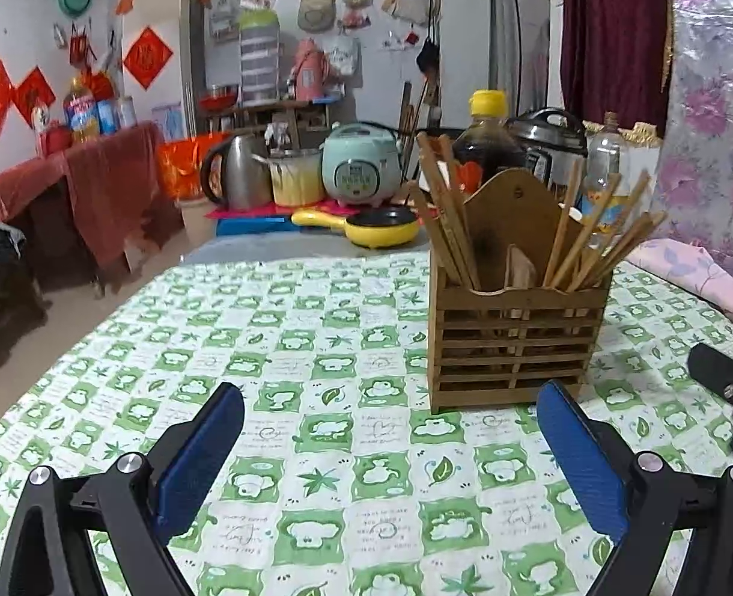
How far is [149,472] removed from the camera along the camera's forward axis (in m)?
0.067

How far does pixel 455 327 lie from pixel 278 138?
1.929 metres

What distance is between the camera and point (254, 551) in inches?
7.41

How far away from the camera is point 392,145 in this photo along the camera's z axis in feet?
2.948

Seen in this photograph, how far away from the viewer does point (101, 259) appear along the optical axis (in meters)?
1.431

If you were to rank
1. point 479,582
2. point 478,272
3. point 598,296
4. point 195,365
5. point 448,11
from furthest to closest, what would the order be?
point 448,11 > point 195,365 > point 478,272 > point 598,296 > point 479,582

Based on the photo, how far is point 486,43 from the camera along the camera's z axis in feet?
5.711

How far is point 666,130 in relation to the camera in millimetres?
505

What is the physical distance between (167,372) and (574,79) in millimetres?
1197

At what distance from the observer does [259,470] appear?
0.251 metres

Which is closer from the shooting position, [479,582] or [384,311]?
[479,582]

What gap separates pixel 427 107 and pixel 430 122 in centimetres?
10.8

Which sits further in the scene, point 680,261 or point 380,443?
point 680,261

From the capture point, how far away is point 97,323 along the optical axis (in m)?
1.343

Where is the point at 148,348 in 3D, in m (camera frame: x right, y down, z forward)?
(-0.268, 0.064, 0.396)

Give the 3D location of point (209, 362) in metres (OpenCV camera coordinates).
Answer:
(-0.173, 0.072, 0.376)

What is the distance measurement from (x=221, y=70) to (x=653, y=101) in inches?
99.10
